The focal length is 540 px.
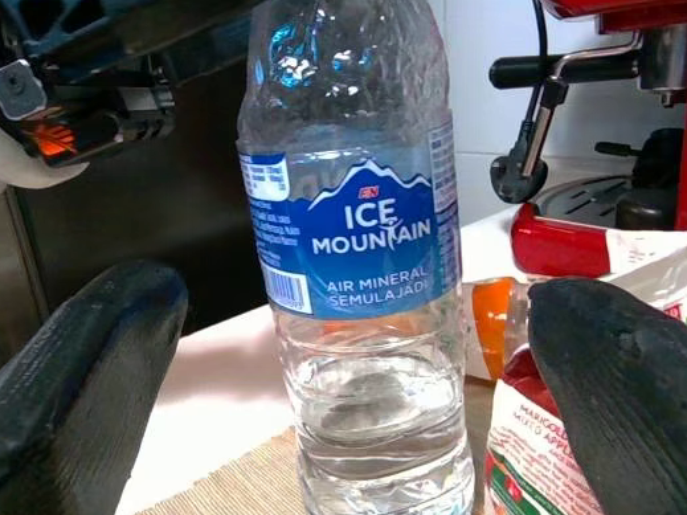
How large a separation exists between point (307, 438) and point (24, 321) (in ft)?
1.127

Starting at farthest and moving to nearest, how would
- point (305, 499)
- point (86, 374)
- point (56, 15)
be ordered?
point (305, 499) > point (56, 15) > point (86, 374)

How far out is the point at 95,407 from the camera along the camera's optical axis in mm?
64

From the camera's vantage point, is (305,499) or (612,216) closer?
(305,499)

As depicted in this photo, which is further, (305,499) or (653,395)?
(305,499)

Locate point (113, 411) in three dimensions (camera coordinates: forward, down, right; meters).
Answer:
(0.069, 0.020, -0.030)

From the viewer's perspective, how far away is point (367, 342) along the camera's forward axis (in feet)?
0.474

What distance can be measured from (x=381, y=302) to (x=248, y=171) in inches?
1.94

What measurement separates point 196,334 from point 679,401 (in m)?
0.329

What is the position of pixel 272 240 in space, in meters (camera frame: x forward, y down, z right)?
(0.143, -0.005, -0.020)

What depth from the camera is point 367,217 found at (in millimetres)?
133

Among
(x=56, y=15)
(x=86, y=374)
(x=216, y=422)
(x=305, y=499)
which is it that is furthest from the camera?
(x=216, y=422)

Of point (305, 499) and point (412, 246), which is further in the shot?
point (305, 499)

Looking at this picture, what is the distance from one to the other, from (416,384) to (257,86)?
92 mm

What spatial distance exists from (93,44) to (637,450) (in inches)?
4.99

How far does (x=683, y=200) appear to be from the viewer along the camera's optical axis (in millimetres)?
334

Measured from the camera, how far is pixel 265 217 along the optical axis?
0.141m

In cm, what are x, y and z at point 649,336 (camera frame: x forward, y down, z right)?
(7.3, 1.0, 4.0)

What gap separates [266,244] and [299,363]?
3.7 cm

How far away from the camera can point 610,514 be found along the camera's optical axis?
8.0 centimetres

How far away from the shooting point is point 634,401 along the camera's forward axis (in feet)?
0.231

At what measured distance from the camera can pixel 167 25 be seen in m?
0.112

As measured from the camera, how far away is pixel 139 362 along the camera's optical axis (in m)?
0.077
